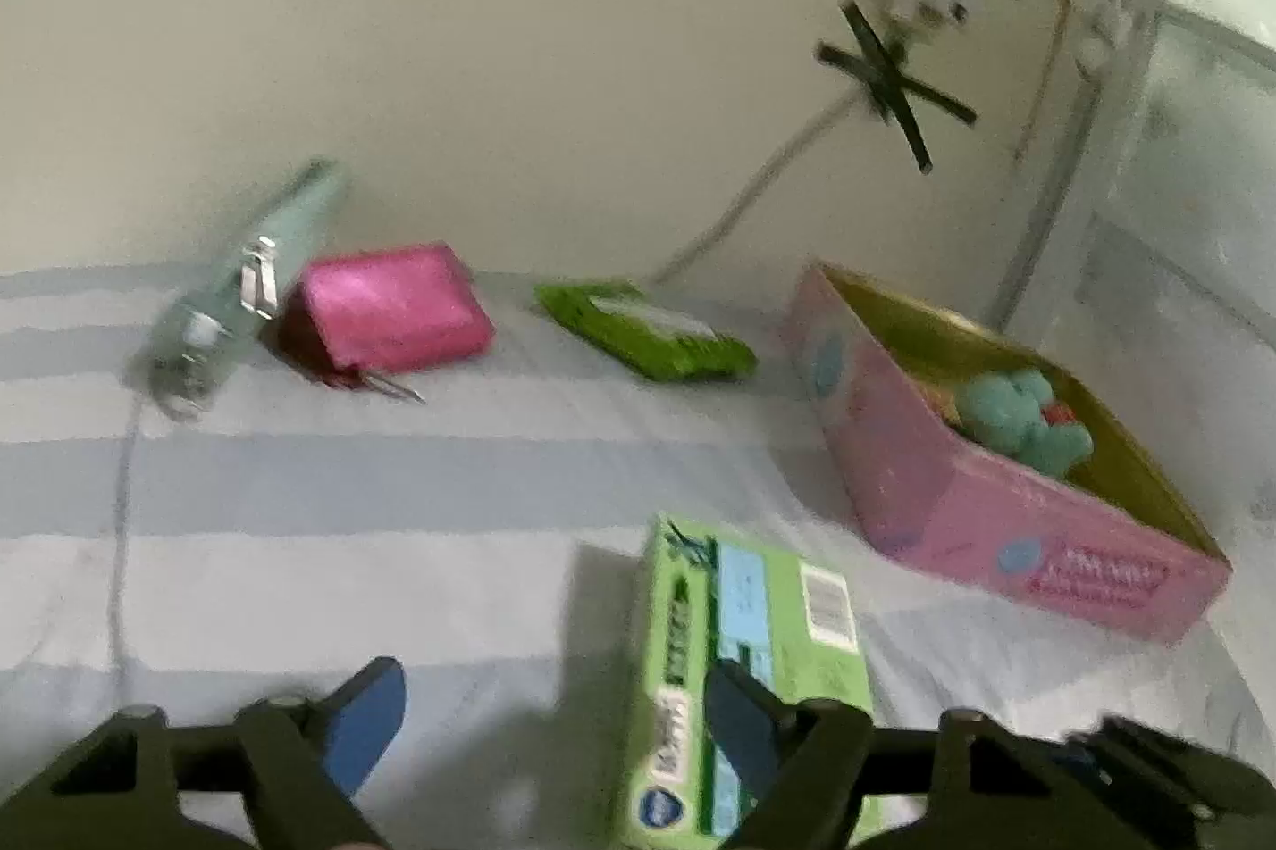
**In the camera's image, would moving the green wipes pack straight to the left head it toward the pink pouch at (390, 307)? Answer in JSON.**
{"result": "yes"}

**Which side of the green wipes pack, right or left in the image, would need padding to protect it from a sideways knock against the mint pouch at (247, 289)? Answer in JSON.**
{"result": "left"}

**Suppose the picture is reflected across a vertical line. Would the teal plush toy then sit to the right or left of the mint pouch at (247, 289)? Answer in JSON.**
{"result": "left"}

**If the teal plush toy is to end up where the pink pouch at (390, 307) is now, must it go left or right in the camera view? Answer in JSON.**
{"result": "left"}

